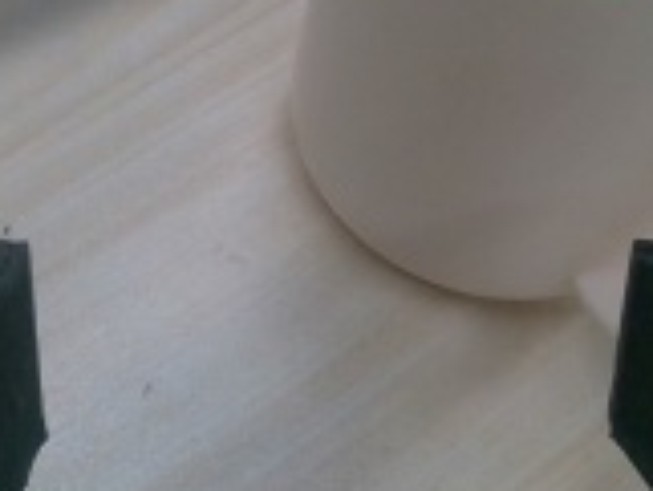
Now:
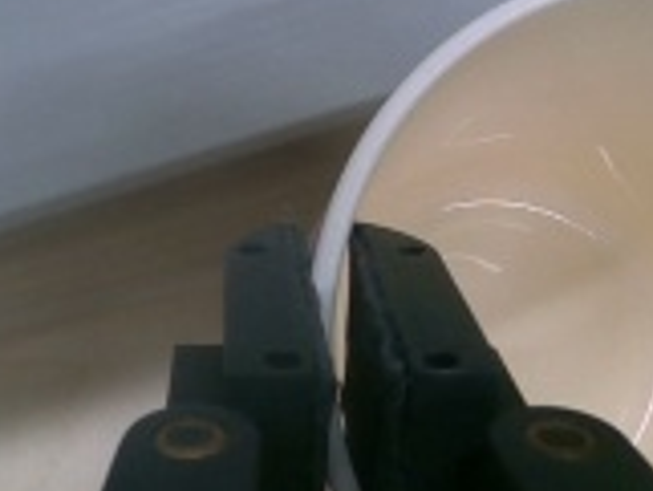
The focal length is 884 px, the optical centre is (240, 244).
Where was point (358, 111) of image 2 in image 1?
out of view
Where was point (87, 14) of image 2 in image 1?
out of view
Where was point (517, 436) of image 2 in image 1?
on the gripper
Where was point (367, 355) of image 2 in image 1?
on the gripper
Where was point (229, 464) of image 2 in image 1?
on the gripper
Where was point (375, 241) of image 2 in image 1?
on the gripper
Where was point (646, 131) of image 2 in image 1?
out of view
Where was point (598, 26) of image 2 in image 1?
out of view
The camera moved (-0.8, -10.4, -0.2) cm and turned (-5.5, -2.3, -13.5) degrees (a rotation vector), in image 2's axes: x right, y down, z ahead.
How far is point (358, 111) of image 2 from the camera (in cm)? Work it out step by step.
Match in image 1: out of view, so can't triangulate
Depth ~ 21.3 cm
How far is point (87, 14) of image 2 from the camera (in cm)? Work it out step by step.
Match in image 1: out of view, so can't triangulate
Depth ~ 20.6 cm
